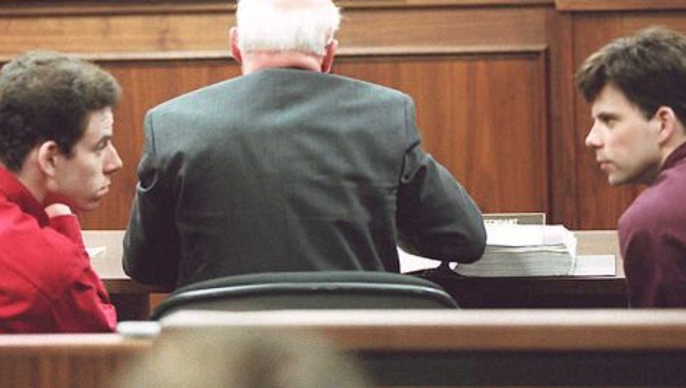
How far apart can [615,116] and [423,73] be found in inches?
133

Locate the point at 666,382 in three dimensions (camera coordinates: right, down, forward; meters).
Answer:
(0.37, 0.22, 3.74)

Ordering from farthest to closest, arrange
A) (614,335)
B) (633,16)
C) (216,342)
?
(633,16) → (614,335) → (216,342)

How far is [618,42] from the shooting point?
6667 millimetres

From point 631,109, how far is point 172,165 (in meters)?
1.07

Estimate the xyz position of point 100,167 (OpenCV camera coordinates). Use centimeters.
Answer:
(-48, -5, 643)

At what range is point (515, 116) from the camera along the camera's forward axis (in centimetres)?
1001

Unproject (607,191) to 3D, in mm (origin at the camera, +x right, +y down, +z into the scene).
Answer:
(806, -7, 9845)

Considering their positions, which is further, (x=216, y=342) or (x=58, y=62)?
(x=58, y=62)

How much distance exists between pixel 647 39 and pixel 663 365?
9.47 feet

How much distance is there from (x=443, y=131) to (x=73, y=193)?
389 centimetres

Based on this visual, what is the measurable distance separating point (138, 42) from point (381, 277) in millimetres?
5545

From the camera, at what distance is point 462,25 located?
10.1m

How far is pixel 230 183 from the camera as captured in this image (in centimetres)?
601

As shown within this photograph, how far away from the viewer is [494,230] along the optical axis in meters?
6.84

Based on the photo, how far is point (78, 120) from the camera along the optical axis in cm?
625

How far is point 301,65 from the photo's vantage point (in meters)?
6.48

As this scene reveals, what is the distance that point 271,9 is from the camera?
21.5 feet

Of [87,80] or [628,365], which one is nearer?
[628,365]

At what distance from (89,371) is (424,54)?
6.16m

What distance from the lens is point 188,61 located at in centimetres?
1018

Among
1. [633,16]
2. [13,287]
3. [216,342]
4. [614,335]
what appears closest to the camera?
[216,342]

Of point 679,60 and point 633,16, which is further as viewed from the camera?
point 633,16
